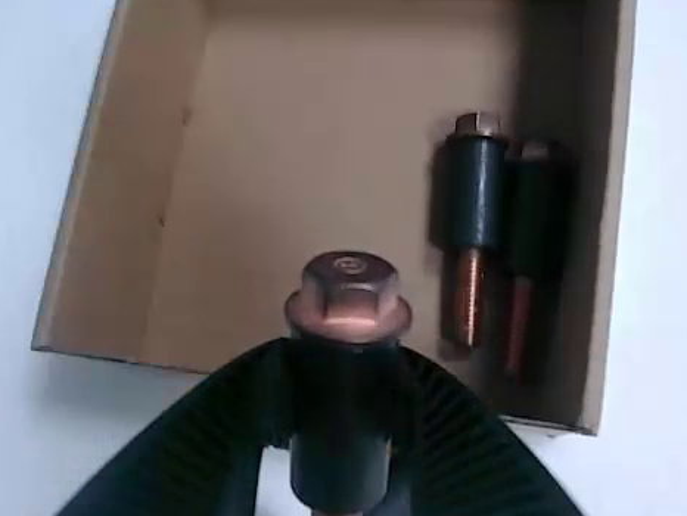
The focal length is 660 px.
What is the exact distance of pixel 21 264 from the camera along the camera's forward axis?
0.257 meters

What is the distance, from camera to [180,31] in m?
0.246

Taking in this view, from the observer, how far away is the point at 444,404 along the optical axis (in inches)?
4.41

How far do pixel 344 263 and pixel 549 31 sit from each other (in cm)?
15.8

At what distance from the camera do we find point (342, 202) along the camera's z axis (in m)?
0.235

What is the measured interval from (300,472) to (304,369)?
2.2cm

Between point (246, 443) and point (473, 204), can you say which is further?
point (473, 204)

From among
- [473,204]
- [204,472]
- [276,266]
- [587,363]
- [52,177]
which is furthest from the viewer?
[52,177]

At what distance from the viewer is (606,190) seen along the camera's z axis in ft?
0.540

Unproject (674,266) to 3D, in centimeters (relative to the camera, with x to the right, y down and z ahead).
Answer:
(10.5, 0.3, 20.8)

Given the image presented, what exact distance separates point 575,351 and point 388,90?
4.75 inches

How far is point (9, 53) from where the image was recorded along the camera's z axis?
287mm

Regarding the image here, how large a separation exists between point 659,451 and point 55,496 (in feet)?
0.645

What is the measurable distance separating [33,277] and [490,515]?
0.714 feet

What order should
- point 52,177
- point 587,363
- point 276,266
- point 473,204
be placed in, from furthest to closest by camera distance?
point 52,177 > point 276,266 > point 473,204 > point 587,363

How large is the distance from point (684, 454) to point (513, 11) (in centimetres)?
16.0

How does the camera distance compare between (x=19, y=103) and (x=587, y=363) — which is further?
(x=19, y=103)

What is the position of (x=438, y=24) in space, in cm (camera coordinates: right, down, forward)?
(3.5, -8.6, 24.5)

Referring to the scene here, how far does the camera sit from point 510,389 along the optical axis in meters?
0.205

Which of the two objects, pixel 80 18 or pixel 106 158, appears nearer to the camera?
pixel 106 158

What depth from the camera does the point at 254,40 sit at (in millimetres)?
260

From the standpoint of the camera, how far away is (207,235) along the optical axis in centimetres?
24.2

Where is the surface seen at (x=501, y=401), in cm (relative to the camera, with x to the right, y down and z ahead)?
(4.9, 4.5, 20.4)
